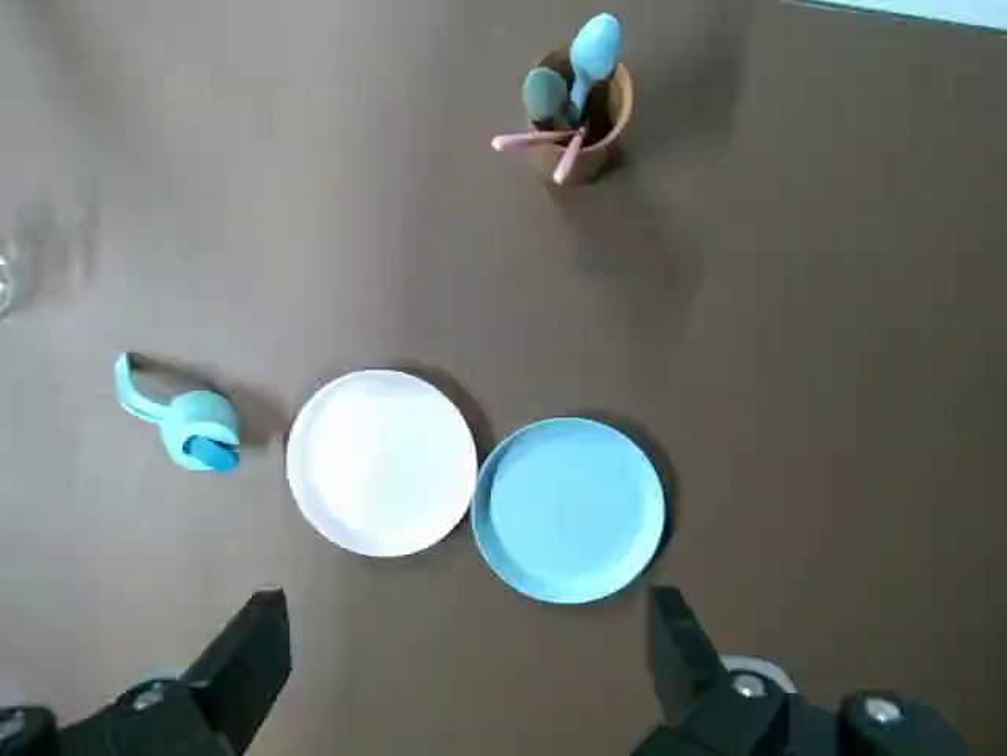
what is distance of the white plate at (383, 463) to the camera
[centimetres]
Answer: 59.9cm
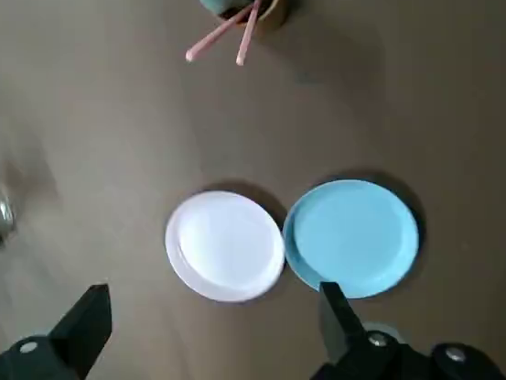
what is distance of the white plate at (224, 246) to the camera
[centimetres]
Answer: 55.5cm
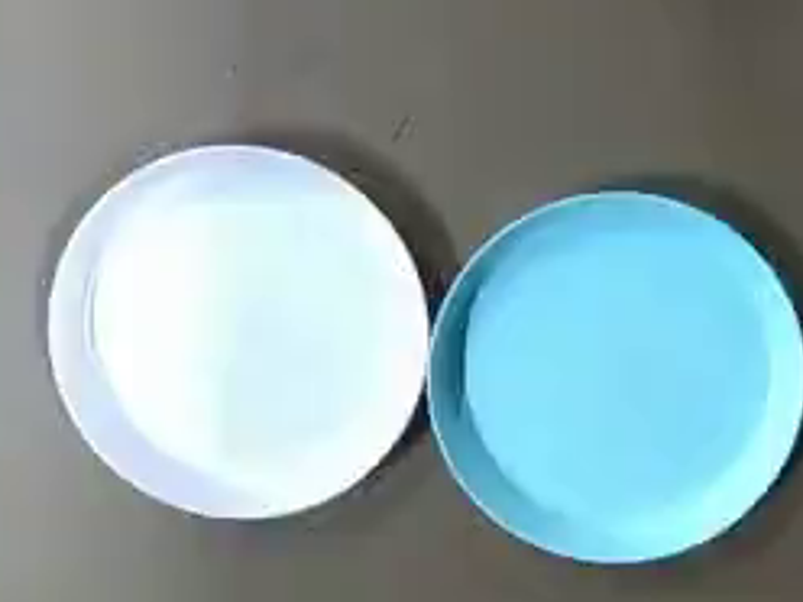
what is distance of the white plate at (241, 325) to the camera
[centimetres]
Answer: 61.7cm
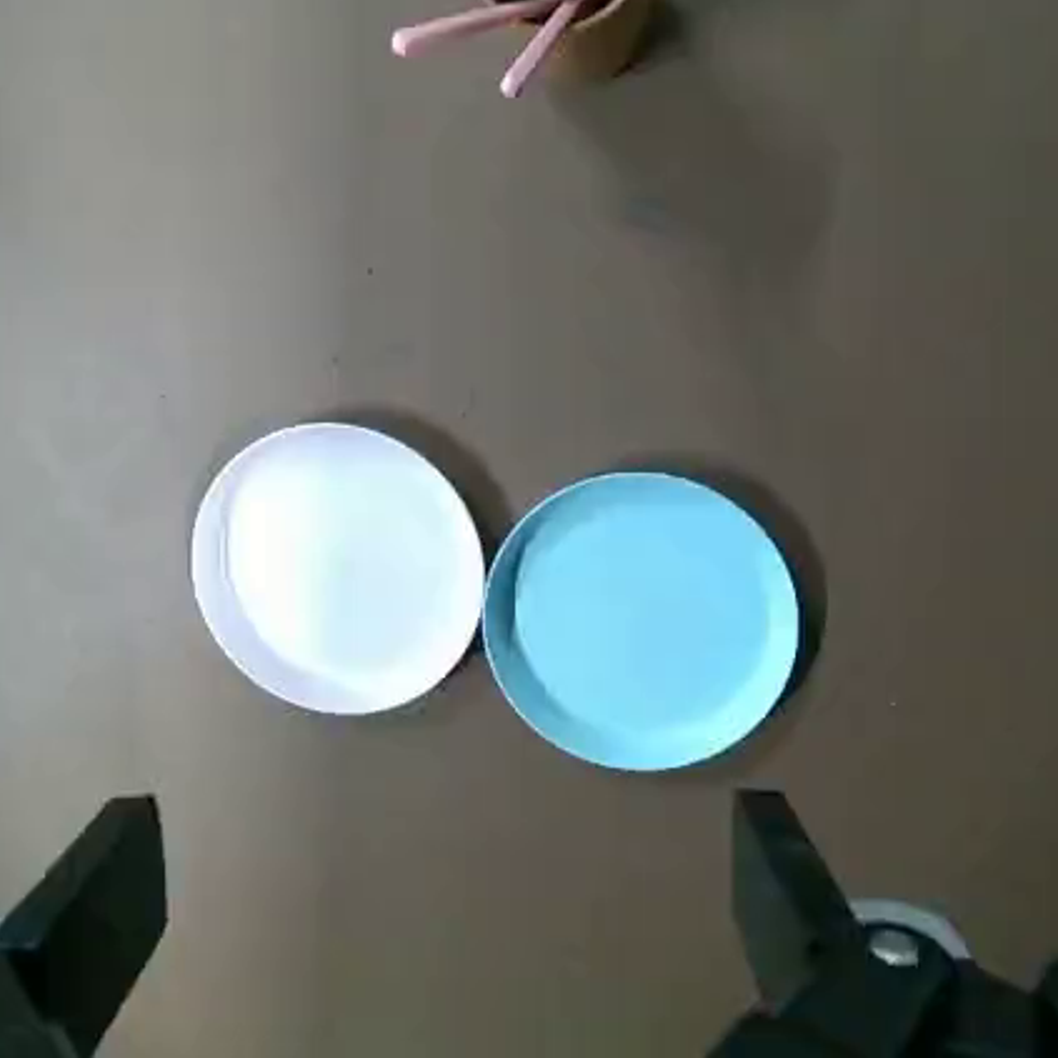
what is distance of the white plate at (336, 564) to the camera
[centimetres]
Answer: 60.1cm
